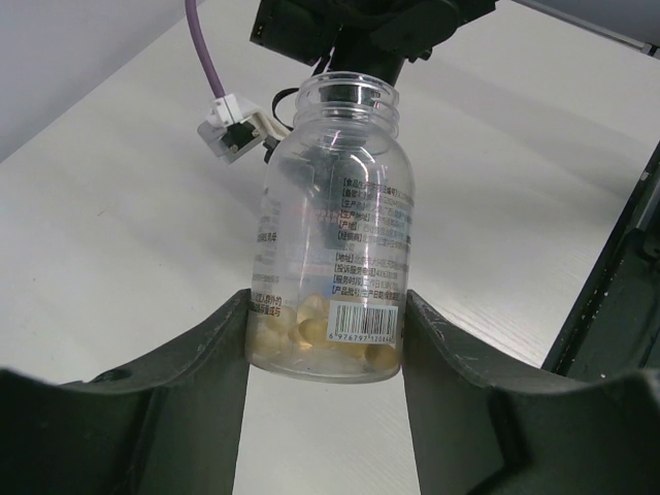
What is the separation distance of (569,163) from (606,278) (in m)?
0.158

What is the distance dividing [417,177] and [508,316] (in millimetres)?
200

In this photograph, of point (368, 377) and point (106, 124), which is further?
point (106, 124)

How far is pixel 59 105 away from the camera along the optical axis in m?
0.572

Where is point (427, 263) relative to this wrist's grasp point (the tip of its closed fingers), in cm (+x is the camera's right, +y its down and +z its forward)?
(11.1, -0.3, 31.8)

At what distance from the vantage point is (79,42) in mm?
547

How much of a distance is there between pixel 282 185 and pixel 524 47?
24.84 inches

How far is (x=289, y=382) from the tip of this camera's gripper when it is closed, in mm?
298

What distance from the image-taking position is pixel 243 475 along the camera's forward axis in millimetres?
386

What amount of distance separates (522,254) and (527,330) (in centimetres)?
9.0

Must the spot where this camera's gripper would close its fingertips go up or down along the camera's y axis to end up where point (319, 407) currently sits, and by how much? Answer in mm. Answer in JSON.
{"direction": "down", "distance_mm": 142}

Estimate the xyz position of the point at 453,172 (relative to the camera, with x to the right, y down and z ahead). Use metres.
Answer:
(0.153, -0.100, 0.516)

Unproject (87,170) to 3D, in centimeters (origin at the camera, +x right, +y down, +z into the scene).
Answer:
(-33.0, -10.7, 53.5)

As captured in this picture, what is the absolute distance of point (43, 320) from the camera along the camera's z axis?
1.489 ft

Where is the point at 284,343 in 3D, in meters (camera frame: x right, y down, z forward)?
(-0.014, 0.026, 0.114)

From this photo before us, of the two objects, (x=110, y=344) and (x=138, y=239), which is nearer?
(x=110, y=344)

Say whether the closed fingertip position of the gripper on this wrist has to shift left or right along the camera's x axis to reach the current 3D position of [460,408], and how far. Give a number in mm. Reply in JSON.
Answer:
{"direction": "right", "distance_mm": 25}

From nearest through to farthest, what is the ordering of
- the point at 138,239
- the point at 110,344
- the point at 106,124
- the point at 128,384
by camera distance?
the point at 128,384 < the point at 110,344 < the point at 138,239 < the point at 106,124

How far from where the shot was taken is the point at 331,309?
11.3 centimetres

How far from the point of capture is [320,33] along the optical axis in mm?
288

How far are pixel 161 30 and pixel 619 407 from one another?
2.503 ft

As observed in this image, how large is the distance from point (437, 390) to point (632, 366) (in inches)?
17.35

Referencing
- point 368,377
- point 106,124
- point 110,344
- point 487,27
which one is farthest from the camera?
point 487,27

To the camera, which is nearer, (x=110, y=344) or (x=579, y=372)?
(x=579, y=372)

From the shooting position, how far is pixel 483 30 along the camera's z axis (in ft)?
2.025

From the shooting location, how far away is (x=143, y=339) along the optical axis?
0.442 metres

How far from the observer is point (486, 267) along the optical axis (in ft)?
1.519
